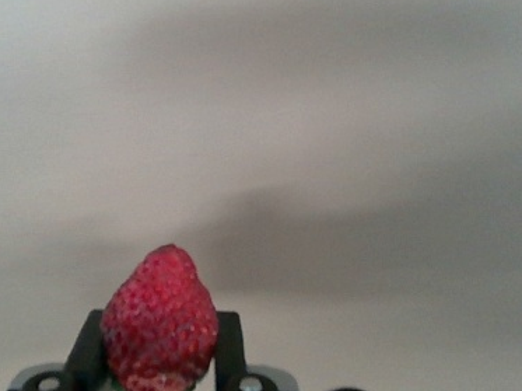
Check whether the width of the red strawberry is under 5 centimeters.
Yes.
